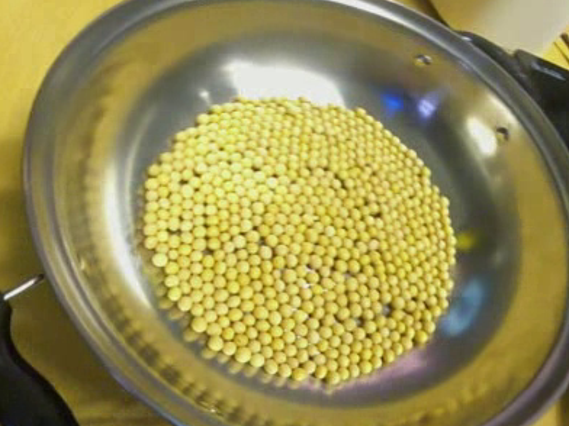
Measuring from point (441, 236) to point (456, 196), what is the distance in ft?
0.106

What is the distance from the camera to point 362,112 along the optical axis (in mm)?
262

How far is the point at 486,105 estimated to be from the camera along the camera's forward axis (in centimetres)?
25.2

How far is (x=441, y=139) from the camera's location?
264 mm

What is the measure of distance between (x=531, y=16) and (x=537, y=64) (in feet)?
0.242

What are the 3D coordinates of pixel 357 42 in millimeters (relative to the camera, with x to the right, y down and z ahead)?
(43, -109, 248)

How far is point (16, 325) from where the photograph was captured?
18.1 centimetres

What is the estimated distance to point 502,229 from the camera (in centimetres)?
23.9

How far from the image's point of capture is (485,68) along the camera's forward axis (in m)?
0.246

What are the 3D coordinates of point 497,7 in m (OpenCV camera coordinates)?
(0.203, -0.219, 0.365)

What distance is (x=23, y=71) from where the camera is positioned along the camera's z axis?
25.5 centimetres

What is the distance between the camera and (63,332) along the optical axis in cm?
18.7

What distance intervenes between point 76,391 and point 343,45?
24.2 cm

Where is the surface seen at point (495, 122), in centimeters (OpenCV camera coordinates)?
(12.5, -6.2, 25.1)

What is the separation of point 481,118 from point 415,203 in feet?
0.245

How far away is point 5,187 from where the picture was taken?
213 millimetres
